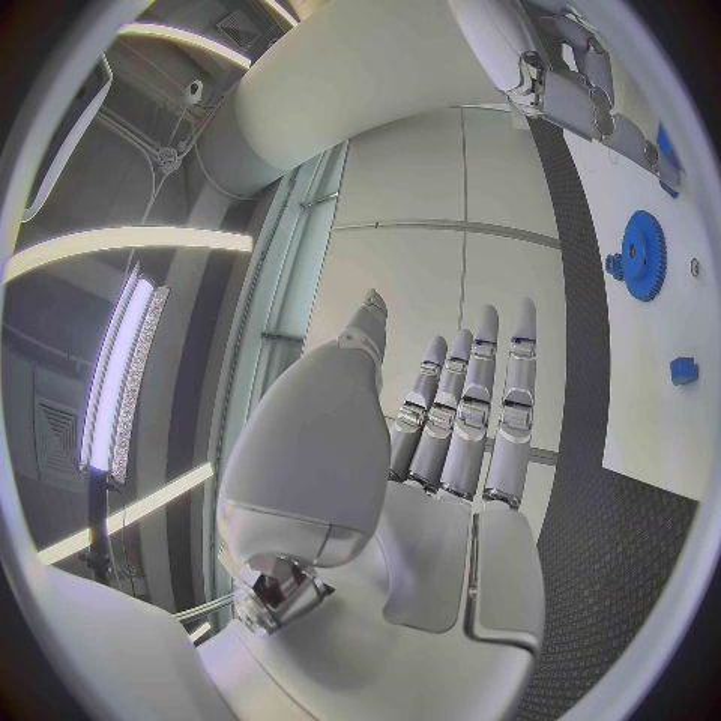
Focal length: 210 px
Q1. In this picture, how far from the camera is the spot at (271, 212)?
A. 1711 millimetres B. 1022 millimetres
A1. A

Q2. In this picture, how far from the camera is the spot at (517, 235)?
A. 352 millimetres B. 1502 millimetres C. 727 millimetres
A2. C

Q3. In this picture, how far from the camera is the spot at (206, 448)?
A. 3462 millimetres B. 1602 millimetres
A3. B

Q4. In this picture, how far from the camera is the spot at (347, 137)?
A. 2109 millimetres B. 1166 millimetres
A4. B

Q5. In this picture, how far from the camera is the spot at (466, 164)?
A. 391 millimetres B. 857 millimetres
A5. B

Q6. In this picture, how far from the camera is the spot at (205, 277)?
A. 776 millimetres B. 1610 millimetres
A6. B

